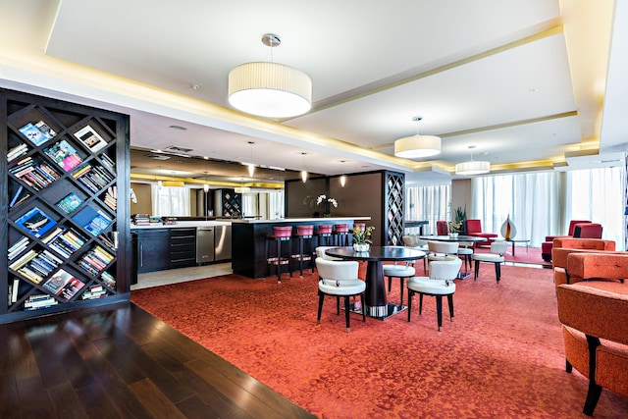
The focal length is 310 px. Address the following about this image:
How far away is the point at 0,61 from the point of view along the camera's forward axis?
3.15m

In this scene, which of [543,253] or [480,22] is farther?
[543,253]

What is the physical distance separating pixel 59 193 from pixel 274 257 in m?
3.67

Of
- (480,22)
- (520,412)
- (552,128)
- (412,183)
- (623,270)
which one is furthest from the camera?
(412,183)

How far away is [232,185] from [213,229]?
4.21 m

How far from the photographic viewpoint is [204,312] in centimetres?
391

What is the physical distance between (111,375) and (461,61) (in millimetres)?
4342

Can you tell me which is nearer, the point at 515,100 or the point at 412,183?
the point at 515,100

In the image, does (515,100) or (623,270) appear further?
(515,100)

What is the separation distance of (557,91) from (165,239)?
285 inches

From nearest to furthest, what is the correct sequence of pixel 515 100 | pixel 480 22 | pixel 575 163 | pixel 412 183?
pixel 480 22
pixel 515 100
pixel 575 163
pixel 412 183

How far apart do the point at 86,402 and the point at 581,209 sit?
1285 centimetres

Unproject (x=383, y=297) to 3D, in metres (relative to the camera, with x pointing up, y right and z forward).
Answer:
(-1.10, 0.87, 3.83)

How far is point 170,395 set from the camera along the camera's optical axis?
1981 millimetres

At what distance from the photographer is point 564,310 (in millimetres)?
2053

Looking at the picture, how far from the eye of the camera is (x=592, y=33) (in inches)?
104

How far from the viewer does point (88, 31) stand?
279cm

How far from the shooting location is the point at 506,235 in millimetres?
8859

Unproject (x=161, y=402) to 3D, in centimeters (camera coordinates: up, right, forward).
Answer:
(-121, -95, 191)

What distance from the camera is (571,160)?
7449 millimetres

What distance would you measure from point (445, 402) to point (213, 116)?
461 cm

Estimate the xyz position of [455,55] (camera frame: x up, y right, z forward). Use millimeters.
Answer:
(1634, 1504, 3252)

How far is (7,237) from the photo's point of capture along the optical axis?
3252 mm
